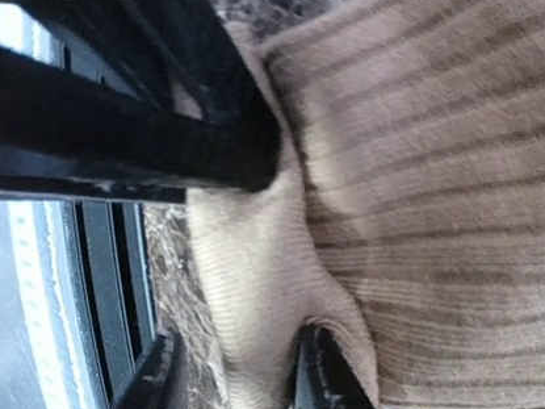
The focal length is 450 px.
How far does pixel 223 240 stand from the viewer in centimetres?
8.0

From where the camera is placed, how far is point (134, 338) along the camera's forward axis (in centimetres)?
15.1

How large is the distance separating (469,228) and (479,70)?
0.089 feet

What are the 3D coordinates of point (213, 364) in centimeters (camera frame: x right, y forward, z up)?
(-1.7, 12.4, -4.6)

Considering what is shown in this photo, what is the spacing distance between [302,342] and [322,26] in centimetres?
6.1

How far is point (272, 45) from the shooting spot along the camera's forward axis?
3.65 inches

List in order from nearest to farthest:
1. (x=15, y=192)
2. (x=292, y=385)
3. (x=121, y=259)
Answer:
(x=15, y=192), (x=292, y=385), (x=121, y=259)

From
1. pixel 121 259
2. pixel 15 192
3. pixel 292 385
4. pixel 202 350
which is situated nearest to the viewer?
pixel 15 192

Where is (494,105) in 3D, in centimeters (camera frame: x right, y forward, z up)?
(3.7, 6.8, 1.6)

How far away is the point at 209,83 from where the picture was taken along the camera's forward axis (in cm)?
7.4

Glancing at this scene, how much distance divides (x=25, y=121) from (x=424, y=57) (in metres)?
0.065

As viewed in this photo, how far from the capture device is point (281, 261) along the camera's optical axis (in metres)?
0.082

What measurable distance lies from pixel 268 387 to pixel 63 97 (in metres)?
0.062

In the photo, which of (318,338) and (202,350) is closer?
(318,338)

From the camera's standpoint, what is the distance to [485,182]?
0.234 ft

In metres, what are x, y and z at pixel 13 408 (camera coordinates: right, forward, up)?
(-0.198, 0.285, -0.161)

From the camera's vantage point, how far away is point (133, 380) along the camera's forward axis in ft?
0.201

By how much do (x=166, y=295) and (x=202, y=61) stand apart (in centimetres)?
8.3

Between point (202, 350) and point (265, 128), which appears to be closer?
point (265, 128)

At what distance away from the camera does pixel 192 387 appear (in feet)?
0.432

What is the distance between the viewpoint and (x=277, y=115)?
9.2cm

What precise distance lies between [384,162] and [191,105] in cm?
3.8
